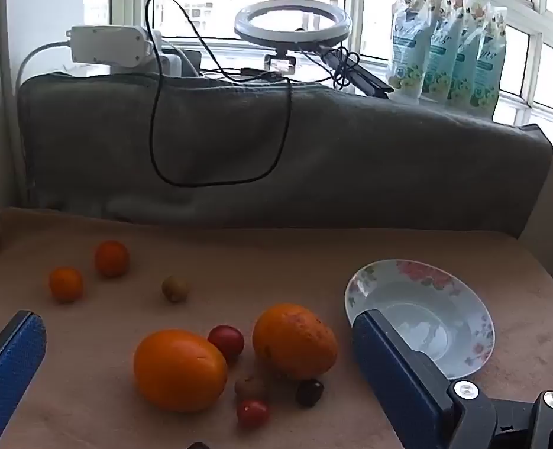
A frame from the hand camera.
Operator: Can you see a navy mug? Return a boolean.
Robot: False
Operator: Where in the image do you see a flowered white plate, and how far from the camera (in centimeters)? If something is missing from the image, reply unknown.
Robot: <443, 317>, 38.7 cm
Operator: Which is closer to the camera if you compare pixel <327, 40> and pixel <232, 72>?
Robot: Pixel <232, 72>
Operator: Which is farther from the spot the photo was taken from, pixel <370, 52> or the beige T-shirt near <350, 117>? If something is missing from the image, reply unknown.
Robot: unknown
Operator: Locate a brownish fruit with one point. If something is missing from the image, reply unknown.
Robot: <175, 289>
Operator: Let me know the depth of pixel <239, 411>.
Robot: About 25.4 cm
